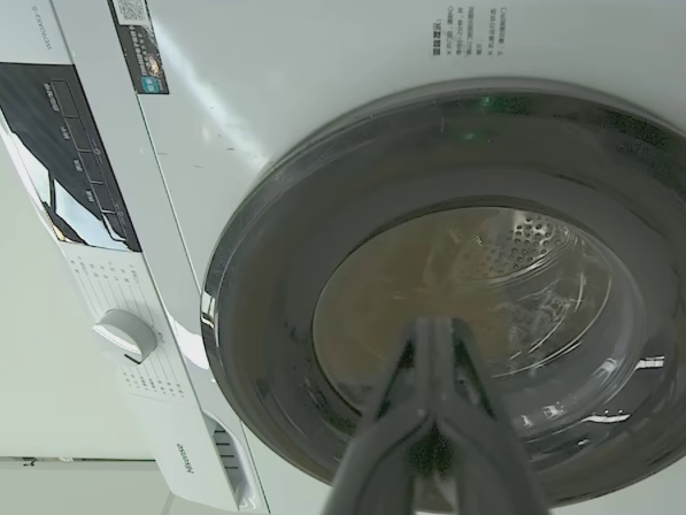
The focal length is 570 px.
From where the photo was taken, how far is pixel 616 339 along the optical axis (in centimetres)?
52.1

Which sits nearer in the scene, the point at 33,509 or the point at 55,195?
the point at 55,195

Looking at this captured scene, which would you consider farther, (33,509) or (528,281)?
(33,509)

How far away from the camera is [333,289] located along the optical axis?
0.509m

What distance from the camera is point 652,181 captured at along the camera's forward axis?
367mm

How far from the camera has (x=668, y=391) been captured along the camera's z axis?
49.0cm

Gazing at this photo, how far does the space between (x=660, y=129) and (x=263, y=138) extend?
0.882 feet

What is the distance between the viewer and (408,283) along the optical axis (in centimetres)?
53.3

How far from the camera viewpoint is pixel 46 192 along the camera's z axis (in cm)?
50.0

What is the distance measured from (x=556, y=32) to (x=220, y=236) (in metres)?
0.296

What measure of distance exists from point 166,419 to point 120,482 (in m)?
1.113

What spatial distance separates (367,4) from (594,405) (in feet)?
1.434

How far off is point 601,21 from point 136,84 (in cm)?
31.2

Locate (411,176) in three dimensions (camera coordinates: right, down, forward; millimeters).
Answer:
(47, -55, 391)

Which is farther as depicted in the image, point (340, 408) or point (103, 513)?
point (103, 513)

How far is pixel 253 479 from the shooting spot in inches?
26.46

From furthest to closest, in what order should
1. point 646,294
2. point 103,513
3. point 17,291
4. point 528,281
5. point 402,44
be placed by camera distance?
point 103,513 > point 17,291 > point 528,281 > point 646,294 > point 402,44

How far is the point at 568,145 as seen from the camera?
0.358 m

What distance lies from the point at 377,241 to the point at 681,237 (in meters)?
0.239

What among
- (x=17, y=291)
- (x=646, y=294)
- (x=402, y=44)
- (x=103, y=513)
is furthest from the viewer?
(x=103, y=513)

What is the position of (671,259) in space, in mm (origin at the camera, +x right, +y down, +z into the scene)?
(253, 0, 409)

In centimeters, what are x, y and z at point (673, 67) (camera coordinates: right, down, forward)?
(21.6, -12.6, 35.5)

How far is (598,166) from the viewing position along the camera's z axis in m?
0.367
